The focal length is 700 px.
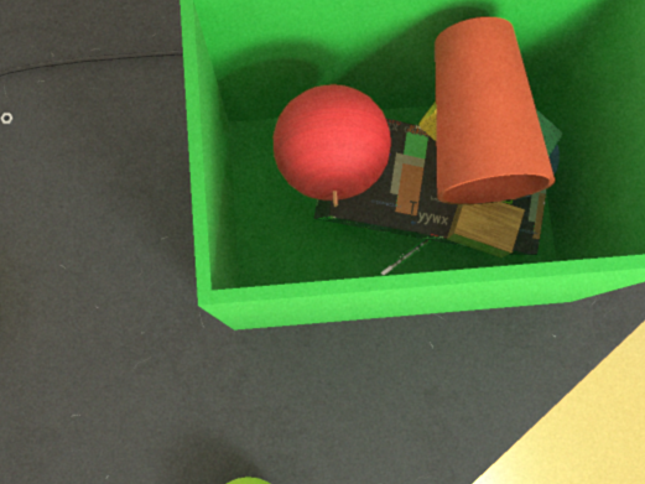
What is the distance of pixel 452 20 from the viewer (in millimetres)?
501

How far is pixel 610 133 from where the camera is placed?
1.686ft

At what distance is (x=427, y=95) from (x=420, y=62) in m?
0.074

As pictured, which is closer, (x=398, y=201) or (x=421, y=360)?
(x=398, y=201)

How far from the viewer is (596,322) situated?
2.066 ft

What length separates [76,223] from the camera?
63.3 cm

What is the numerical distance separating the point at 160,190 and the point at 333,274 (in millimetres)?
177

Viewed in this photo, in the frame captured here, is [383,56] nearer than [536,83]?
Yes

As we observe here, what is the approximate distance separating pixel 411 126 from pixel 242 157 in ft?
0.557

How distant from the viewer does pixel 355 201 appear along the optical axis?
1.776 ft

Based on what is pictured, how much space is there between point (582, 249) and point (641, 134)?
132 millimetres

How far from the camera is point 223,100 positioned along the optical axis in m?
0.601

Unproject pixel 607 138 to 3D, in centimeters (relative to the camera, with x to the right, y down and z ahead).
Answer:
(20.7, -7.6, 52.0)

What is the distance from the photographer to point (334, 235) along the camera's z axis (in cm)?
63.5

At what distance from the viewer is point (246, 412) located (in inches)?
23.86

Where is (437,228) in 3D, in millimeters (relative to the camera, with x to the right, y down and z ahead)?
(91, -11, 563)

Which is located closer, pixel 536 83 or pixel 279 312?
pixel 279 312
